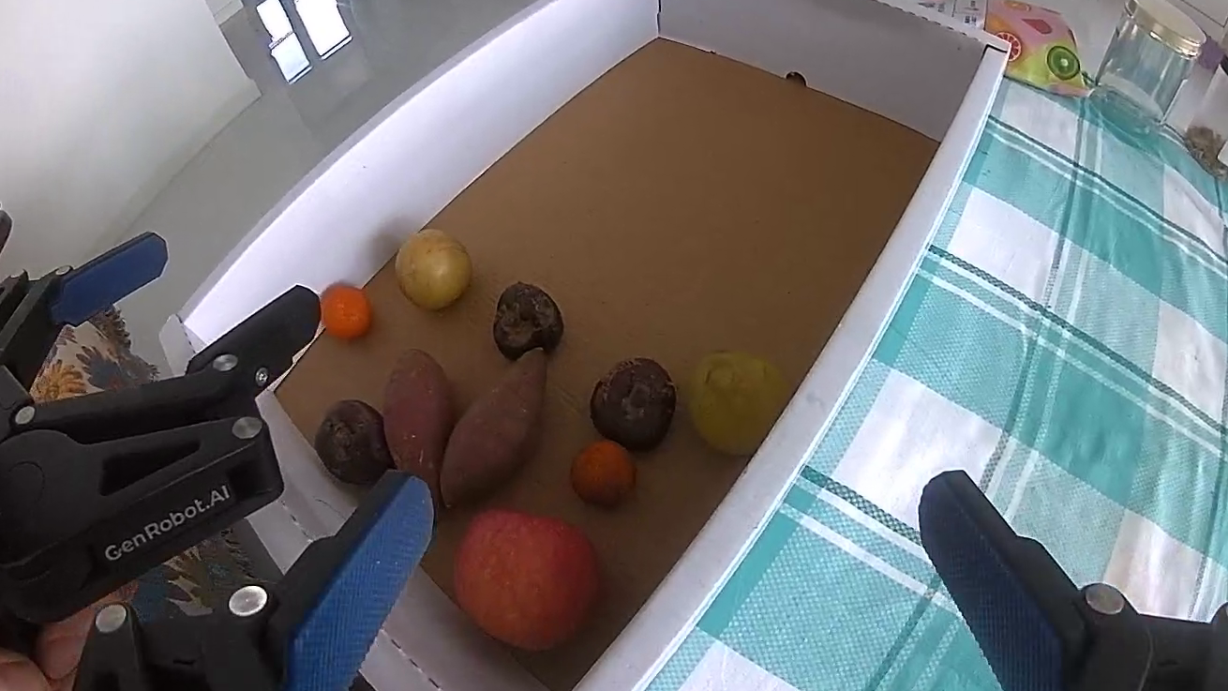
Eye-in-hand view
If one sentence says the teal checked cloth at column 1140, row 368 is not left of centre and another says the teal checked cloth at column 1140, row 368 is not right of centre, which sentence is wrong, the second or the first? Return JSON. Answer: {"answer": "the second"}
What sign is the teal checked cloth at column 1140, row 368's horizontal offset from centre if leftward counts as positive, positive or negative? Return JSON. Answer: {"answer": "negative"}
